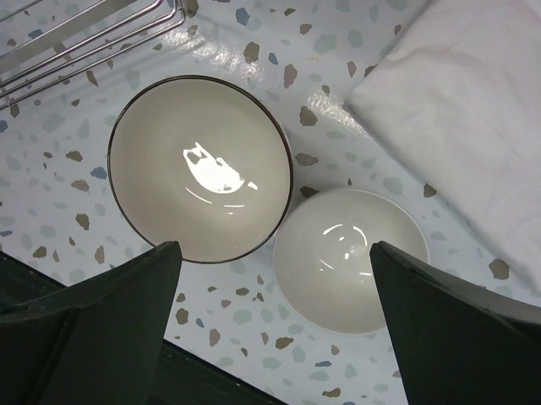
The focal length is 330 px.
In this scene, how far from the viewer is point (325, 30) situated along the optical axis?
0.949ft

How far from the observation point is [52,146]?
0.345 metres

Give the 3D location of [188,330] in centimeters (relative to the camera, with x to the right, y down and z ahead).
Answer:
(-9.5, 13.2, 35.6)

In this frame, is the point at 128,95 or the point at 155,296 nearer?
the point at 155,296

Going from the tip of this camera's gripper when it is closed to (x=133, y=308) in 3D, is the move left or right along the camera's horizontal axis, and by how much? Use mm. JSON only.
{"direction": "left", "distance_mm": 43}

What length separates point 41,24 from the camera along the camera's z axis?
32.6 centimetres

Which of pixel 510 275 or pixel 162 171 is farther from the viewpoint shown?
pixel 510 275

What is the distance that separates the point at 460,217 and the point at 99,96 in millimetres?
364

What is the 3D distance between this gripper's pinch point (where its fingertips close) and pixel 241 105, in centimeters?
8.9

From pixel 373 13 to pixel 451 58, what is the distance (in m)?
0.077

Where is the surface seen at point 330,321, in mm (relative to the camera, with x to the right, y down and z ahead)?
(44, 95, 275)

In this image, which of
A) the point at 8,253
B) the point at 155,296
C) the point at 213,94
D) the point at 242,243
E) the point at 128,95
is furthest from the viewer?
the point at 8,253

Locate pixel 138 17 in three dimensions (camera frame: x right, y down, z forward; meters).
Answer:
(-0.131, -0.180, 0.311)

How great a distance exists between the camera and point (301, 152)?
0.309 metres

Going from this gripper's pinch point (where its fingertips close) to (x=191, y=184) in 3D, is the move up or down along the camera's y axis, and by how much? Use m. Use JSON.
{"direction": "up", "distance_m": 0.034}

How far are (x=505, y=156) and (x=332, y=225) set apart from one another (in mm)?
151

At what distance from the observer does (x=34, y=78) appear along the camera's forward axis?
1.103ft

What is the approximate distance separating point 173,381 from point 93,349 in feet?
1.087

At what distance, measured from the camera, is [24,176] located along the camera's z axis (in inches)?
14.01

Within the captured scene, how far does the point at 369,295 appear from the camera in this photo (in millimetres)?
318

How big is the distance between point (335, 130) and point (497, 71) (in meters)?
0.133

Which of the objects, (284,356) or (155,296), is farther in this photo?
(284,356)

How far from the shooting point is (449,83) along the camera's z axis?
0.259 m

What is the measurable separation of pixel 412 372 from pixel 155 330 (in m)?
0.088

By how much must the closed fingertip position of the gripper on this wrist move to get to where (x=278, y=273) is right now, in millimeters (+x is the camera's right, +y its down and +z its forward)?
(2, 36, 121)

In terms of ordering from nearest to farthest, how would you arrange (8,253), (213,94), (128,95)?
(213,94), (128,95), (8,253)

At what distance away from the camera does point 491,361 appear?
65 millimetres
